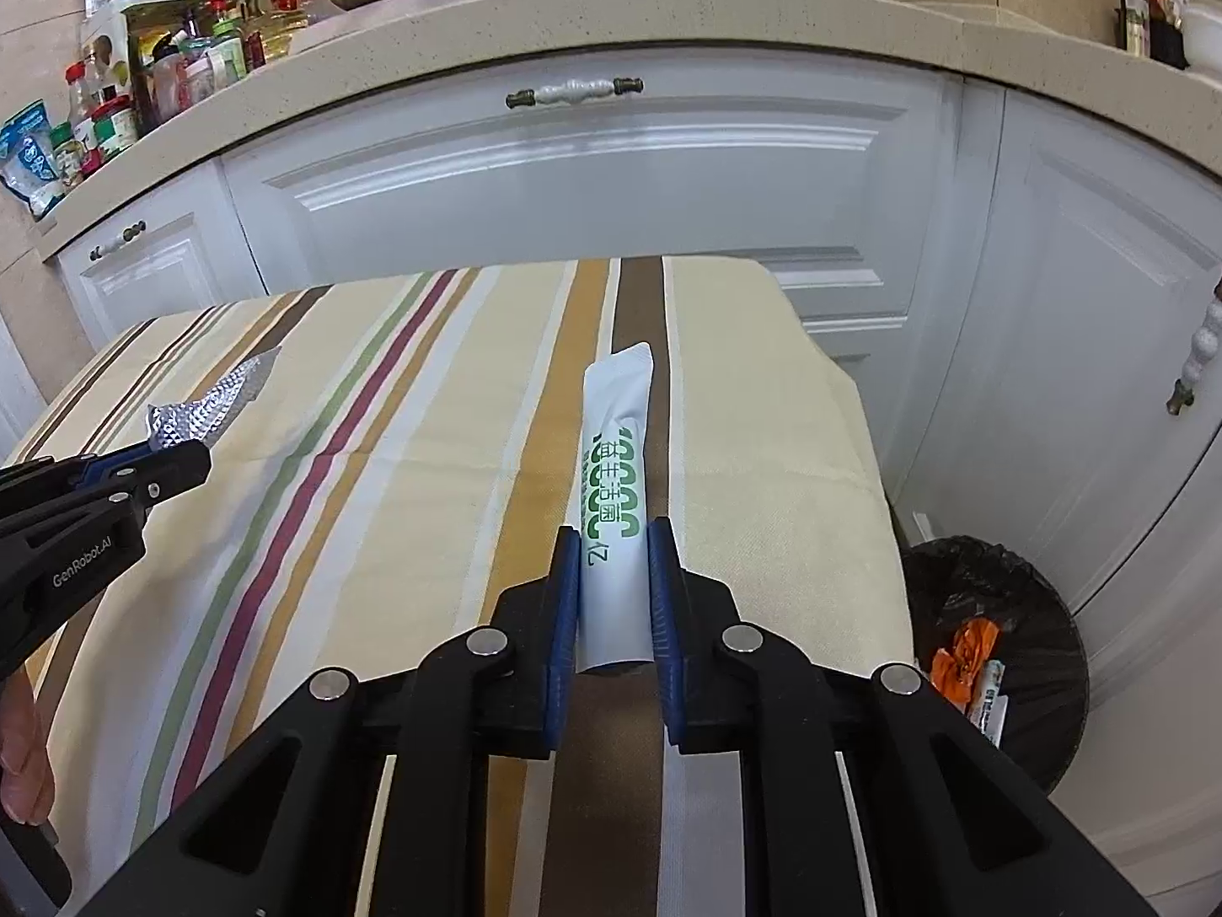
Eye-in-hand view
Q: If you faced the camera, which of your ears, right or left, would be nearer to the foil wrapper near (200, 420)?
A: right
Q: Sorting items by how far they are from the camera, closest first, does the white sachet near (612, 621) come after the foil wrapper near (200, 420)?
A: no
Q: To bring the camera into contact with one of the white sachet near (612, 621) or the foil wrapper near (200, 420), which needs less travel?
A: the white sachet
